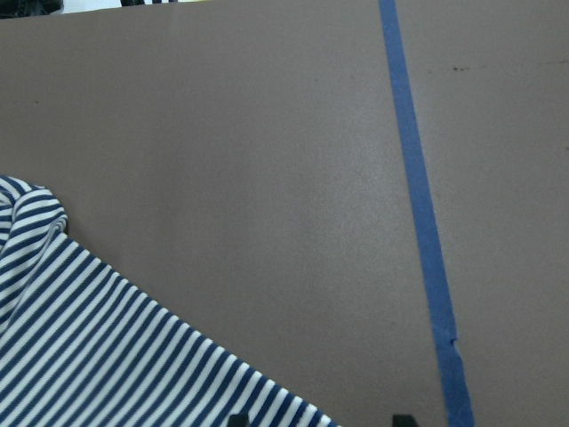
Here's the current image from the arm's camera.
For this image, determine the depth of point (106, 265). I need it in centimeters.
around 19.7 centimeters
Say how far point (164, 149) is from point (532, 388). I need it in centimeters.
around 20.4 centimeters
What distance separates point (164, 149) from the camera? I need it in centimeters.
around 22.5 centimeters
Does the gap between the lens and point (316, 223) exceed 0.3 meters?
no
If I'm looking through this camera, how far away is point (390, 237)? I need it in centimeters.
around 19.3 centimeters
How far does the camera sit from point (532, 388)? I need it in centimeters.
around 16.1 centimeters
